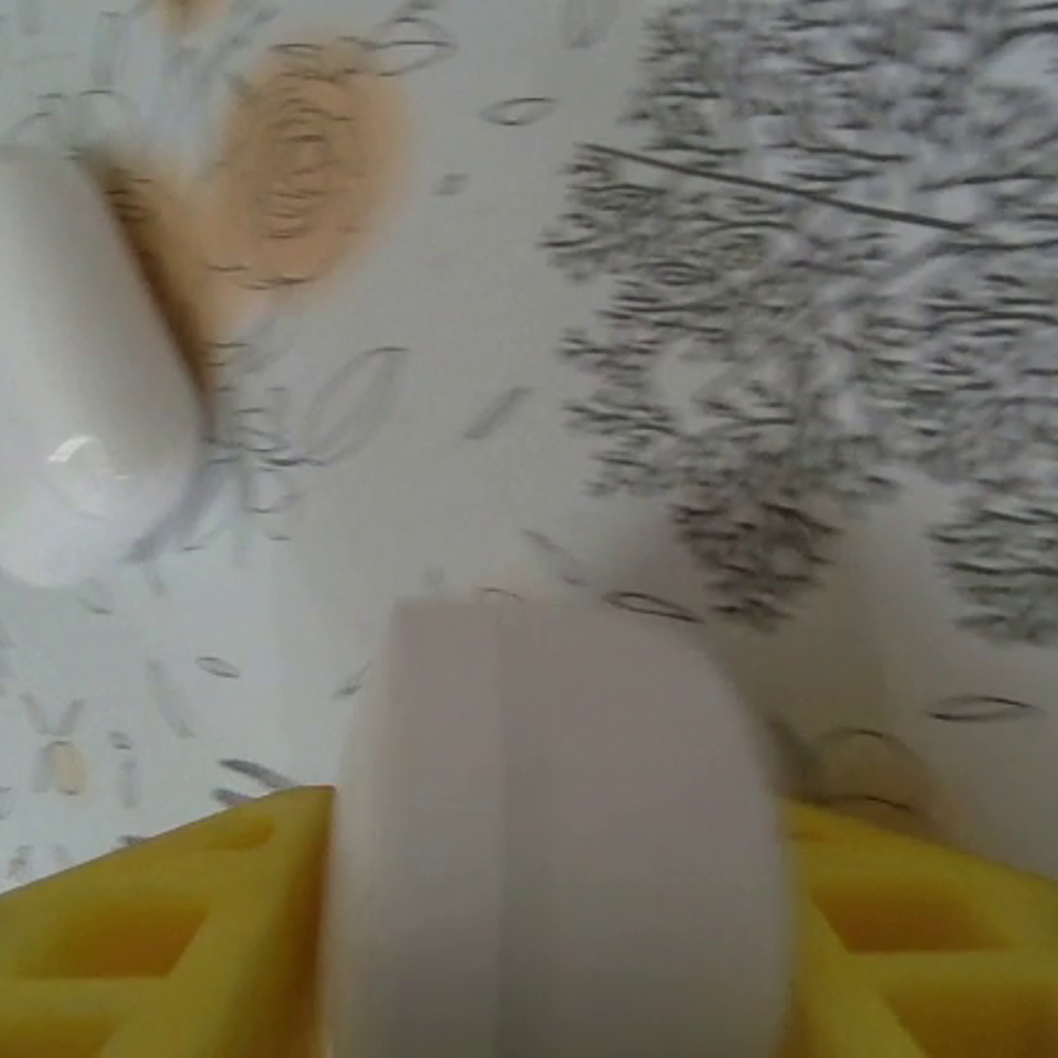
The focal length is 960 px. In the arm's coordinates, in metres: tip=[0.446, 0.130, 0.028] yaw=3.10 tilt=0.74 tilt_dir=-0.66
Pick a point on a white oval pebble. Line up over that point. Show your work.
White oval pebble: pixel (52, 366)
Going straight down, the gripper lands at: (580, 793)
Gap right in the image: about -0.063 m
Gap up in the image: about 0.048 m
Image right, in the arm's axes = (cos(yaw), sin(yaw)) = (cos(3.10), sin(3.10)) = (-0.999, 0.042)
Image up, in the arm's axes = (-sin(yaw), cos(yaw)) = (-0.042, -0.999)
Move = gap right * image right + gap up * image up = -0.063 * (-0.999, 0.042) + 0.048 * (-0.042, -0.999) = (0.061, -0.051) m
New position = tip + move = (0.446, 0.130) + (0.061, -0.051) = (0.507, 0.079) m
Length of the move = sqrt(0.061^2 + (-0.051)^2) = 0.080 m
Already lined up (within 0.02 m)? 0.080 >= 0.02, so no
